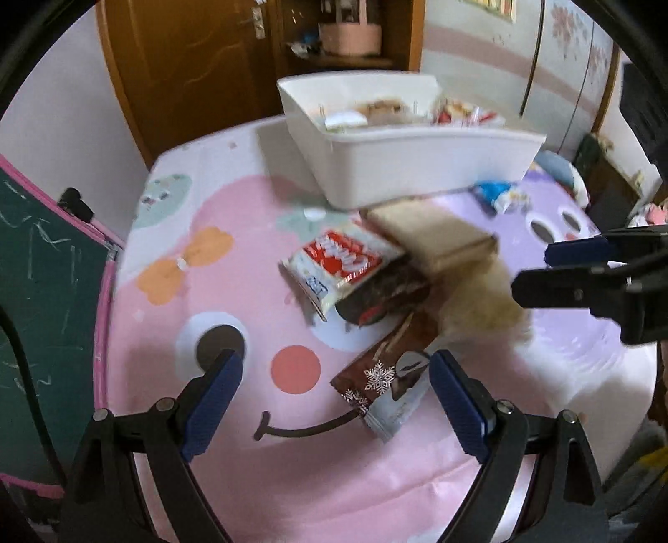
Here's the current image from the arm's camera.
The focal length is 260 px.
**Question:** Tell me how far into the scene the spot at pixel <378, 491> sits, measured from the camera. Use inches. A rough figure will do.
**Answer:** That's 5 inches.

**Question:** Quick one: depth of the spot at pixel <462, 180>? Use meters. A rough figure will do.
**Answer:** Its depth is about 0.25 meters.

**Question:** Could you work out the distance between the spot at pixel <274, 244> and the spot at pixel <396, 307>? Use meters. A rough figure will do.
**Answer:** Best guess: 0.12 meters.

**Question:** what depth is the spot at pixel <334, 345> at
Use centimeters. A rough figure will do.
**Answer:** 17 centimeters or so.

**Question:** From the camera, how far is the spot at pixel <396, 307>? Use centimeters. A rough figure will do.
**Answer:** About 18 centimeters.

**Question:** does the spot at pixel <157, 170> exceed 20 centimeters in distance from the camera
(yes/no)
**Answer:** yes

